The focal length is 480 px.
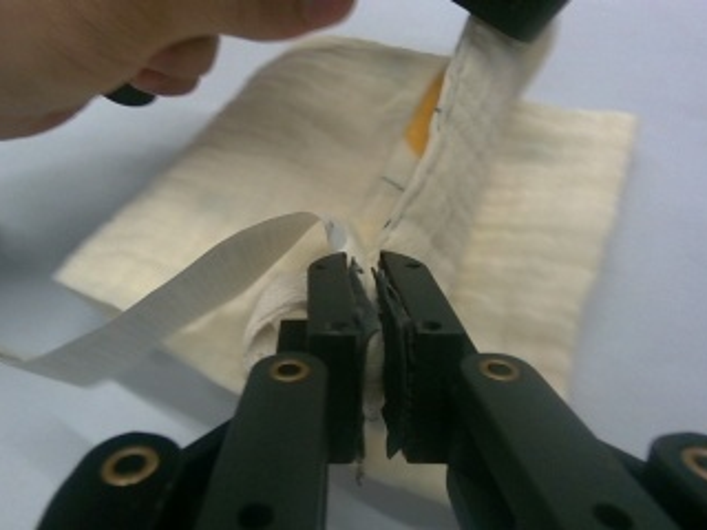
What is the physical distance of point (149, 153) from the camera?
22.5 centimetres

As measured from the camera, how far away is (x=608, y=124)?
0.599ft

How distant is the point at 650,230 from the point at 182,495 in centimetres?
15.8

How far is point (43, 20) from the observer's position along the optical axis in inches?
4.52

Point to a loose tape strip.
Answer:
[186,290]

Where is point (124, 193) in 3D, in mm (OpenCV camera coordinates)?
(-103, -32, 209)

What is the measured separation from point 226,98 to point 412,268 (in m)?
0.183

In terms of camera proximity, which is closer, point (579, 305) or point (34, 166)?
point (579, 305)

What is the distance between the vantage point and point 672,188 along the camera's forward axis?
0.167m

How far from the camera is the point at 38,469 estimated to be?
0.137 m

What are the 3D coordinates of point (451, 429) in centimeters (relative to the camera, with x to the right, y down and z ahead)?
(1.6, 2.6, 7.7)

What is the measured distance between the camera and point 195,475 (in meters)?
0.060

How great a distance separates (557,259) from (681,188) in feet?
0.203

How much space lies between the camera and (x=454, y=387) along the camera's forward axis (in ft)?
0.246

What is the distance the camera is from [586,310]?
142 mm

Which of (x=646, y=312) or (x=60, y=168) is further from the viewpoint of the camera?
(x=60, y=168)

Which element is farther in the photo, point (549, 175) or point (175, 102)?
point (175, 102)

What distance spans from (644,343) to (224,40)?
0.866 ft
